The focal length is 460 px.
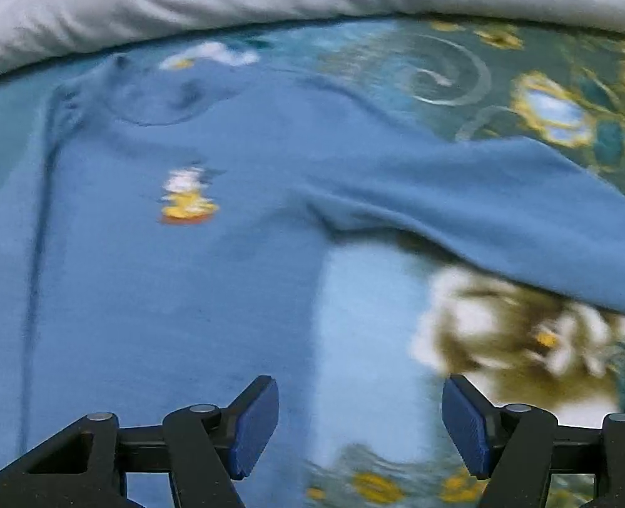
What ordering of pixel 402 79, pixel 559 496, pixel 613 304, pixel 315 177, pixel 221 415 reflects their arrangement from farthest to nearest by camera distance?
pixel 402 79 > pixel 315 177 > pixel 613 304 > pixel 559 496 > pixel 221 415

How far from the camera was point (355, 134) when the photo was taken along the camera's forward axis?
350 mm

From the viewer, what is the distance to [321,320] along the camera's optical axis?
29.0cm

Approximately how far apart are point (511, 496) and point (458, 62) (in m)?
0.40

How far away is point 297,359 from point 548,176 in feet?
0.71

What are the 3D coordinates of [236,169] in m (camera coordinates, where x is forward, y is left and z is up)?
(0.352, 0.058, 0.065)

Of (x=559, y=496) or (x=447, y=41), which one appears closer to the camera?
(x=559, y=496)

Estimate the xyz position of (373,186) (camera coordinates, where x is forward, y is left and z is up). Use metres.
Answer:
(0.311, -0.041, 0.045)

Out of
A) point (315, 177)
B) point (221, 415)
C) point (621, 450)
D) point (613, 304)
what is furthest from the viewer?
point (315, 177)

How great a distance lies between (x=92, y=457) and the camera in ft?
0.24

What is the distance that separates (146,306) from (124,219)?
0.261ft

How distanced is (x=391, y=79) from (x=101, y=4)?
320 mm

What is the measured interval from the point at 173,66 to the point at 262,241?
0.23 metres

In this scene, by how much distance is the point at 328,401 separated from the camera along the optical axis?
0.877 ft

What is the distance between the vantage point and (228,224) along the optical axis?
0.33 meters

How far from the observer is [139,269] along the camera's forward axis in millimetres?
323

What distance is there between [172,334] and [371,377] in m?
0.13

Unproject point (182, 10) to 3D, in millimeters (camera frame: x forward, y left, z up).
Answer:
(414, 135, 244)

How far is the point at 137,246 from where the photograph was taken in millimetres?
333

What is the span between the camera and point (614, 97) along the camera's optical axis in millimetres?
351

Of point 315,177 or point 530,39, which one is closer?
point 315,177

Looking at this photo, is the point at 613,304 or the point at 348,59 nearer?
the point at 613,304

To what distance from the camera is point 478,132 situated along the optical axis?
1.132 feet
